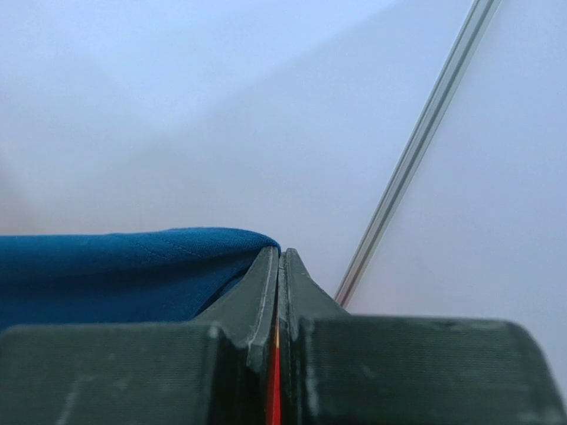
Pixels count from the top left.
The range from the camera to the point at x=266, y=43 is 677 mm.
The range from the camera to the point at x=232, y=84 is 710 mm.
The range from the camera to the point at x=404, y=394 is 31 mm.
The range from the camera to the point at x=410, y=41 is 676 mm.
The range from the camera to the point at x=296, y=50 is 683 mm.
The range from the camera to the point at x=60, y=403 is 30 mm.
